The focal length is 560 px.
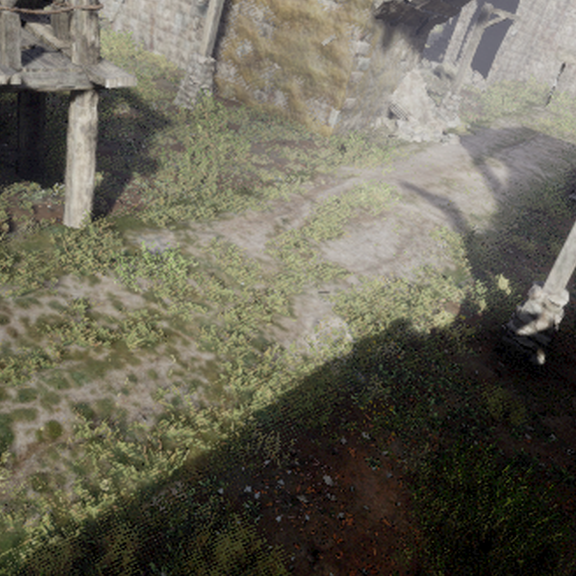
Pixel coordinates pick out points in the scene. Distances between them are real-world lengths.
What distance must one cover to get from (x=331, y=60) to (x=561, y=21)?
80.4 ft

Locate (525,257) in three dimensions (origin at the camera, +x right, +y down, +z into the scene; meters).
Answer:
(5.56, -0.76, 12.86)

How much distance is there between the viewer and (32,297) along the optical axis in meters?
7.47

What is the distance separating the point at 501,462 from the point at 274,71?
1379 cm

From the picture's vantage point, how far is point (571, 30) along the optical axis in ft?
106

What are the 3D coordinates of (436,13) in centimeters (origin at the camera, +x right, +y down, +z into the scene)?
(506, -941, 1781)

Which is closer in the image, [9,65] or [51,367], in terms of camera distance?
[51,367]

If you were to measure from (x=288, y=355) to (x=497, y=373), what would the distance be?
3.42m

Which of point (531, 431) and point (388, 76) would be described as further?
point (388, 76)

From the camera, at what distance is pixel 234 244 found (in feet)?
31.2

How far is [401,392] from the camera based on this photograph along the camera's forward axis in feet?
25.5

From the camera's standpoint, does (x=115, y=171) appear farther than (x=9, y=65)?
Yes

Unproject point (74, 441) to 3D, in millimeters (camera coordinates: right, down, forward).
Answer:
(-2038, 1424, 5809)

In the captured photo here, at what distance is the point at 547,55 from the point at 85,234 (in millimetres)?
34042

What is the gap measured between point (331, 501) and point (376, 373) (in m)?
2.33

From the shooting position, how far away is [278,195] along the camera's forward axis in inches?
477

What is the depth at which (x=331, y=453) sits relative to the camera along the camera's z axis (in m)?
6.66

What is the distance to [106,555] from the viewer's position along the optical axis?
4.94 meters

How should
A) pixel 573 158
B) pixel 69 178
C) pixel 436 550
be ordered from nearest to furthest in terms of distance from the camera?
pixel 436 550, pixel 69 178, pixel 573 158

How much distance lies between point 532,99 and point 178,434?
30596mm

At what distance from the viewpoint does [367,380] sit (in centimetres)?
790

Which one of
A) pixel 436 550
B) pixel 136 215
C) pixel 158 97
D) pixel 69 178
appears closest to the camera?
pixel 436 550

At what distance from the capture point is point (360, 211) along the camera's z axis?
12.6 m
